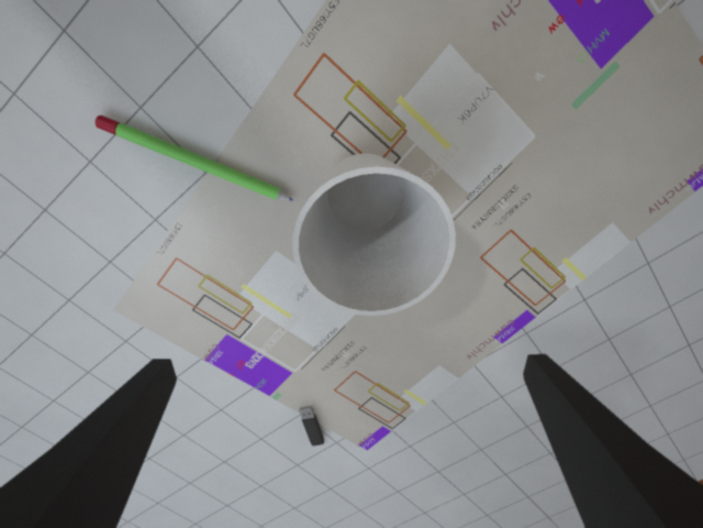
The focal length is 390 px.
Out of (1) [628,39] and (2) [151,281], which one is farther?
(2) [151,281]

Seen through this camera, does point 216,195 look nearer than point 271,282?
Yes

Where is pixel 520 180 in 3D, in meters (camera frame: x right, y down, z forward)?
(0.120, -0.059, 0.276)

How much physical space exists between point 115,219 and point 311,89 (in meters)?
0.169

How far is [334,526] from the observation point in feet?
1.535

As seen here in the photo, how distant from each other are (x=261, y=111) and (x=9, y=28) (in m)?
0.149

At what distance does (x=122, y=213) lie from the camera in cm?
28.1

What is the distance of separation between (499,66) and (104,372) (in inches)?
15.60

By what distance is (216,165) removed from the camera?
0.259 m

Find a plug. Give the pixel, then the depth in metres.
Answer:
(311, 426), 0.375 metres

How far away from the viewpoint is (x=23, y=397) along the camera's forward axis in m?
0.360

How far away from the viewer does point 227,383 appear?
35.8 cm

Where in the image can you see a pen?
(189, 157)

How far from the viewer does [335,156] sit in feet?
0.869

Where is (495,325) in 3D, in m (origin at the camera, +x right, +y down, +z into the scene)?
(0.124, 0.052, 0.334)

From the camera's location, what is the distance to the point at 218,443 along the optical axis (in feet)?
1.297

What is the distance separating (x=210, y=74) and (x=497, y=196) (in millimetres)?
208

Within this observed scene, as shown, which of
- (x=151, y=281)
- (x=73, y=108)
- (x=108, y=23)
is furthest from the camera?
(x=151, y=281)

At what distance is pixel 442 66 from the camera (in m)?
0.241

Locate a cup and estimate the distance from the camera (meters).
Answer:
(372, 238), 0.277 meters
